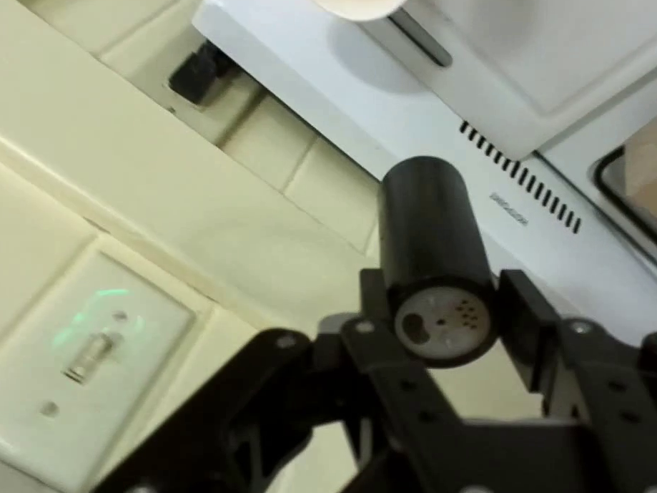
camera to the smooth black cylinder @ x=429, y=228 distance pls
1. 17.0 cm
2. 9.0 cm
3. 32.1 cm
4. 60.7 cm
1.
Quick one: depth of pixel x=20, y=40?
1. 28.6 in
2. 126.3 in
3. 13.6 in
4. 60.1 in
3.
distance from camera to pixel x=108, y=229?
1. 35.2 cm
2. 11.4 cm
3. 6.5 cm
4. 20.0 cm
1.
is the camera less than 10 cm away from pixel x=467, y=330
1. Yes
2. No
2.
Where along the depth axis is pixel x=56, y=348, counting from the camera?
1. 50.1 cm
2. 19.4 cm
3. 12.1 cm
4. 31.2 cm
4.
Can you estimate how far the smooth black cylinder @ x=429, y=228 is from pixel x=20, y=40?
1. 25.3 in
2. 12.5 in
2.
